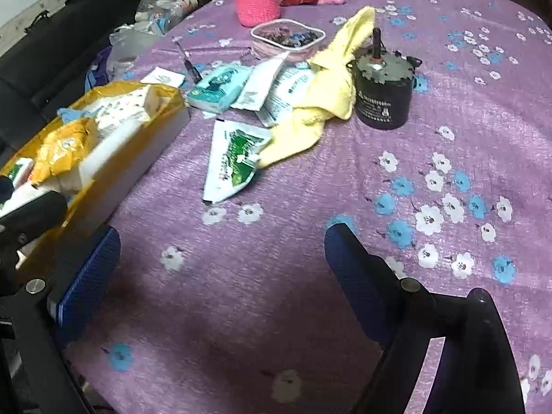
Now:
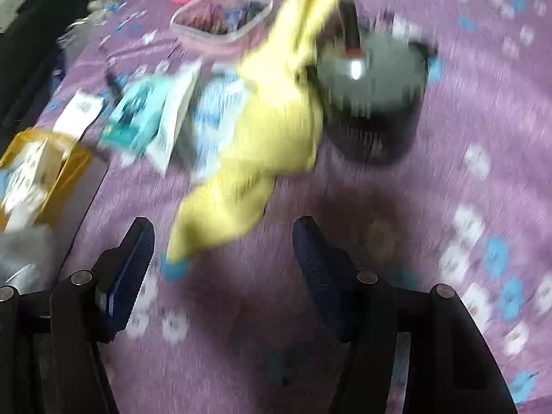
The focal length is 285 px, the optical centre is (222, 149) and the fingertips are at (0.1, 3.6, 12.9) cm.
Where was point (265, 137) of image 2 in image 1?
[325, 89]
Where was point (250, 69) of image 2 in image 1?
[318, 59]
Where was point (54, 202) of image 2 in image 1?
[153, 126]
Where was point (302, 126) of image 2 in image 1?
[346, 91]
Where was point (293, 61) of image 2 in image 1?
[343, 60]
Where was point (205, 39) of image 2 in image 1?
[277, 48]
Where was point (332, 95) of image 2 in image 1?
[365, 73]
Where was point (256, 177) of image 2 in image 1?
[315, 120]
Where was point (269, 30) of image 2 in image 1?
[327, 44]
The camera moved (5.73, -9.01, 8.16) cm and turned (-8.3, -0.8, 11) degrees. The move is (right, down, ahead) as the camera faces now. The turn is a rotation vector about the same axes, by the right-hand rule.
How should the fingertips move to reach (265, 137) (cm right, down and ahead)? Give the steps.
Same point in image 1: (325, 89)
Lens distortion: too large to triangulate
Estimated depth ≈ 12.7 cm
Right of the camera = (x - centre x) · depth / focal length = (265 - 222) · 12.7 / 285 = 1.9 cm
Down from the camera = (y - centre y) · depth / focal length = (137 - 149) · 12.7 / 285 = -0.5 cm
From the fingertips = (right, down, depth) - fingertips = (1.9, -0.5, 12.7) - (0.1, 3.6, 12.9) = (1.8, -4.1, -0.2) cm
Between the fingers? no
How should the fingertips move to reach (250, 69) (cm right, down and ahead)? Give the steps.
Same point in image 1: (318, 59)
Lens distortion: too large to triangulate
Estimated depth ≈ 14.1 cm
Right of the camera = (x - centre x) · depth / focal length = (250 - 222) · 14.1 / 285 = 1.4 cm
Down from the camera = (y - centre y) · depth / focal length = (69 - 149) · 14.1 / 285 = -4.0 cm
From the fingertips = (right, down, depth) - fingertips = (1.4, -4.0, 14.1) - (0.1, 3.6, 12.9) = (1.3, -7.6, 1.2) cm
Between the fingers? no
